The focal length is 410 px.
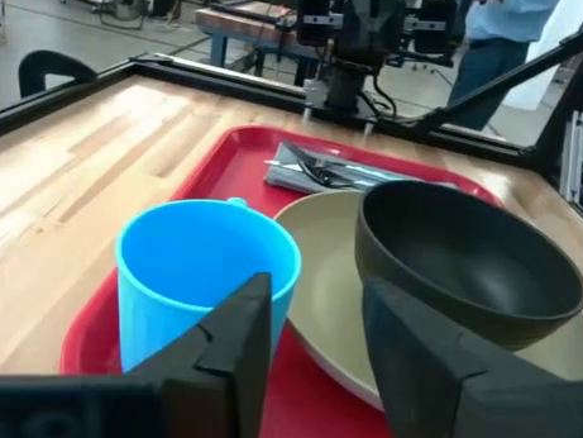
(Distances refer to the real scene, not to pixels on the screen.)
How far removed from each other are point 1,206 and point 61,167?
0.084 meters

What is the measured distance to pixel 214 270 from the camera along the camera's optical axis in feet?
0.791

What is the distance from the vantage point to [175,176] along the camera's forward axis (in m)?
0.443

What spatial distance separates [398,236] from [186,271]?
18.7 cm

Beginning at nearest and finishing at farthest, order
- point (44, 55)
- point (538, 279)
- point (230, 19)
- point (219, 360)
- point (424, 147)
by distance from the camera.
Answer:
point (219, 360) < point (538, 279) < point (44, 55) < point (424, 147) < point (230, 19)

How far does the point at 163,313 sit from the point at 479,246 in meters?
0.266

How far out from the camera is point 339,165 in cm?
52.4

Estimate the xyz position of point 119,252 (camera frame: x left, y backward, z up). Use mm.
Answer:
(75, -177, -15)

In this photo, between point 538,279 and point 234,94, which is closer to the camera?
point 538,279

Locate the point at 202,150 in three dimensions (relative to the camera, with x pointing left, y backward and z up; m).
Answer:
(0.112, -0.516, 0.087)

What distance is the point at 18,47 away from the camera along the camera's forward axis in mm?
3491

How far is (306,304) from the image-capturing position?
0.985ft

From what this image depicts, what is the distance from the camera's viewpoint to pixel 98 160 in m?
0.439

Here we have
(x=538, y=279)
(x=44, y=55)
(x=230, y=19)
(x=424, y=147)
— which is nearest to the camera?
(x=538, y=279)

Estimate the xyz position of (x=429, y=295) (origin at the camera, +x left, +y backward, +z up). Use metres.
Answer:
(-0.077, -0.230, -0.043)

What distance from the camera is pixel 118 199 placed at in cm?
38.4

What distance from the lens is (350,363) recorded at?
273 millimetres

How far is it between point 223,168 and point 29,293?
252mm

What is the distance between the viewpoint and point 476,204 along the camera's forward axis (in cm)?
34.0

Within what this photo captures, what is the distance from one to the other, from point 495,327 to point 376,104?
0.578 metres

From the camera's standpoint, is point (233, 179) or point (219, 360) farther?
point (233, 179)

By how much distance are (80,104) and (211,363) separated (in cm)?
59.7

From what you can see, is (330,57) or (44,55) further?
(330,57)
